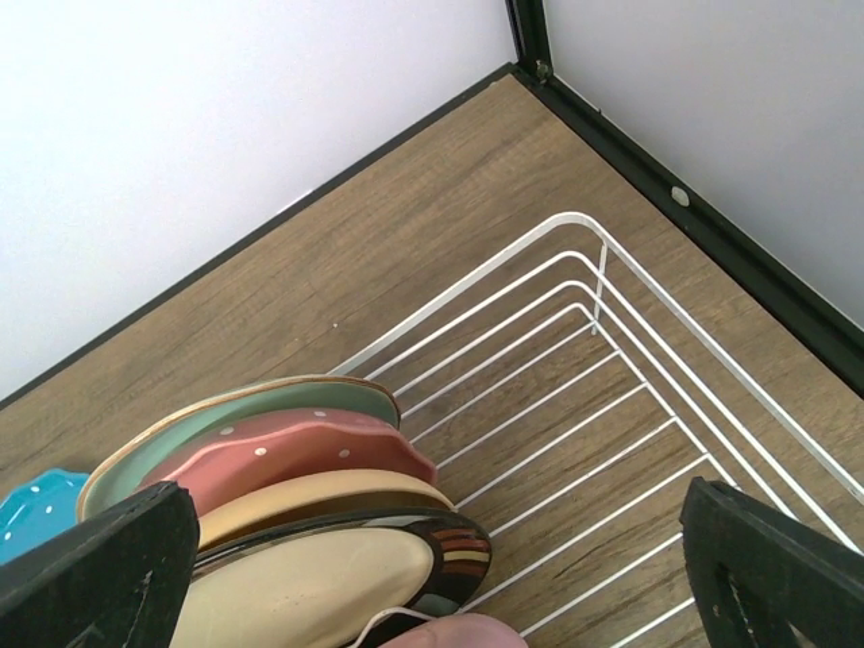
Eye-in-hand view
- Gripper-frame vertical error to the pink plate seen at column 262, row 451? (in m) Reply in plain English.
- The gripper should go 0.095 m down.
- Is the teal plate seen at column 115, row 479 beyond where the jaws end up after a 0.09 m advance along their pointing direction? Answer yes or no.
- Yes
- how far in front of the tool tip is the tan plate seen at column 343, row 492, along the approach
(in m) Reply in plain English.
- About 0.118 m.
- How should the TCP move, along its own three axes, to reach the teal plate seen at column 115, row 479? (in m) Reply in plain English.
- You'd move 0.164 m left, 0.114 m down and 0.135 m forward.
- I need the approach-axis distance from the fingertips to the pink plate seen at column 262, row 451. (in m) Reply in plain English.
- 0.135 m along the approach axis.
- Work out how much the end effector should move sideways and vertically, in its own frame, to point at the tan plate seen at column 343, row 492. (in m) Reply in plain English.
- The sideways and vertical offset from the gripper's axis to the tan plate seen at column 343, row 492 is 0.043 m left and 0.105 m down.
